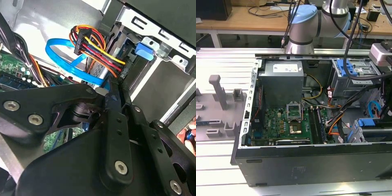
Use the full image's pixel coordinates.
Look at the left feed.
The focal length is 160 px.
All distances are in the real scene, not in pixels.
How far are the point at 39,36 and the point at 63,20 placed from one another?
5.0 cm

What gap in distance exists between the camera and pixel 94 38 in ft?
0.612

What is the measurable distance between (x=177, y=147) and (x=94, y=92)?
65 mm

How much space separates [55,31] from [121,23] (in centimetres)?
19.1

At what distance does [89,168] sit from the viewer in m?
0.065

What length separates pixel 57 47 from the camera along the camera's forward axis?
296mm

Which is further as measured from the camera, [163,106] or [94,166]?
[163,106]

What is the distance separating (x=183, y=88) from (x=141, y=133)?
9.8cm

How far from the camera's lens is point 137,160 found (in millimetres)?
79

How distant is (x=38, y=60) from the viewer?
0.997 feet

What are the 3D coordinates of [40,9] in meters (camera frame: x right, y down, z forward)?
(-0.092, -0.143, 0.262)

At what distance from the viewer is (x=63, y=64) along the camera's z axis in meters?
0.151

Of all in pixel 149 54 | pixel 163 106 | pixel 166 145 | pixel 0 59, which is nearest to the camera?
pixel 166 145

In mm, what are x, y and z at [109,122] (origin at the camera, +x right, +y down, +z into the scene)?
(6, 13, 84)

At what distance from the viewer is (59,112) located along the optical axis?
0.308 feet

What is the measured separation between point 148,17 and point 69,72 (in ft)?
0.265

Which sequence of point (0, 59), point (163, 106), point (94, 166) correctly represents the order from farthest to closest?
point (0, 59), point (163, 106), point (94, 166)

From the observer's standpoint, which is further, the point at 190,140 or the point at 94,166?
the point at 190,140

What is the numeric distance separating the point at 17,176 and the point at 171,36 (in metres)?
0.137

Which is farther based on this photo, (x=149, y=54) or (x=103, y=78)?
(x=103, y=78)

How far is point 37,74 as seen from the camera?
0.241 meters

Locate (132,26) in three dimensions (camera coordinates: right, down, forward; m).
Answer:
(0.027, -0.055, 0.123)

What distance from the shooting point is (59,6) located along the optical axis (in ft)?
0.856
